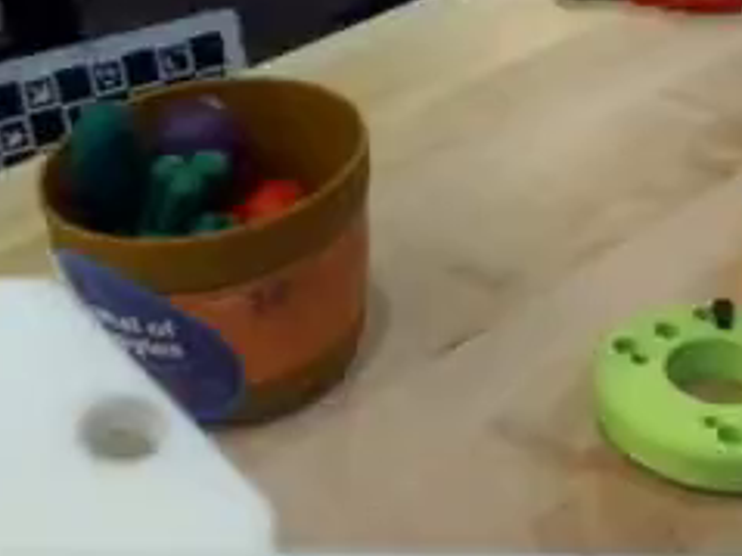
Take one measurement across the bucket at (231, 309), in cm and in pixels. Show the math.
Actual span ≈ 12.6 cm
Edge pixels: (54, 251), (367, 251)
Span in pixels = 367 − 54 = 313 px
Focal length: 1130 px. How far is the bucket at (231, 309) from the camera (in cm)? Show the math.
Distance = focal length × actual span ÷ span in pixels = 1130 × 12.6 ÷ 313 = 45.5 cm
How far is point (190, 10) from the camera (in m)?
3.507
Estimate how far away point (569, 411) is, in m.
0.447
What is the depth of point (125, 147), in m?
0.468
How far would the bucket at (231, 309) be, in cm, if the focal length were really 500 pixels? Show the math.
Distance = focal length × actual span ÷ span in pixels = 500 × 12.6 ÷ 313 = 20.1 cm
